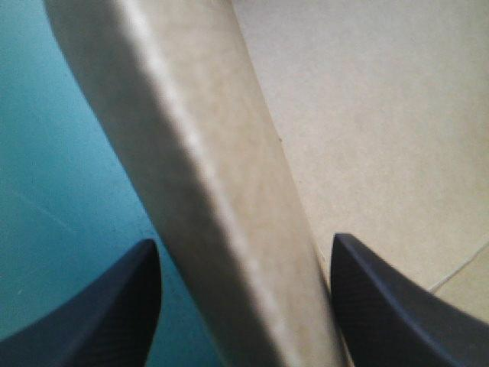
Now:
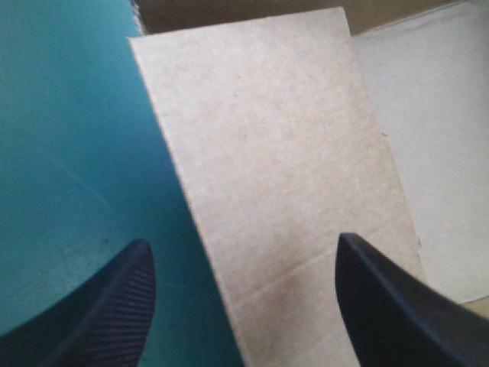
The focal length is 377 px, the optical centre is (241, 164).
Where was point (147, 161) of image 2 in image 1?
[102, 196]
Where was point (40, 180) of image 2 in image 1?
[22, 219]
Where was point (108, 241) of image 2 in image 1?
[76, 258]
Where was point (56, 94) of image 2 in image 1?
[33, 156]
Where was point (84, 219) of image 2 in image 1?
[57, 243]
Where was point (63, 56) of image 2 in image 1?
[38, 131]
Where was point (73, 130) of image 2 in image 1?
[47, 180]
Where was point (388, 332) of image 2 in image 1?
on the gripper
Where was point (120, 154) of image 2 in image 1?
[82, 193]
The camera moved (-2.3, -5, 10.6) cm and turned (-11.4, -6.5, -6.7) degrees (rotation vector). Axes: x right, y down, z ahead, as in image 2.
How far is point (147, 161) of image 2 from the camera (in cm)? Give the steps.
Match in image 1: (102, 196)
Lens distortion: small
Without the rotation = (102, 196) rotated by (11.4, 6.5, 6.7) degrees = (150, 107)
Shift in y = 107 - 161 = -54 px
Pixels from centre = 107 - 164 = -57 px
Depth = (focal length · move down - pixels from centre · move ahead) / shift = (377 · (-5) - (-57) · 10.6) / (-54) = (-1885 - (-604.2)) / (-54) = -1280.8 / (-54) = 23.7 cm
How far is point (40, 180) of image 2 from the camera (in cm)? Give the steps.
Match in image 1: (22, 219)
Lens distortion: small
Without the rotation = (22, 219) rotated by (11.4, 6.5, 6.7) degrees = (76, 121)
Shift in y = 121 - 180 = -59 px
Pixels from centre = 121 - 164 = -43 px
Depth = (focal length · move down - pixels from centre · move ahead) / shift = (377 · (-5) - (-43) · 10.6) / (-59) = (-1885 - (-455.8)) / (-59) = -1429.2 / (-59) = 24.2 cm
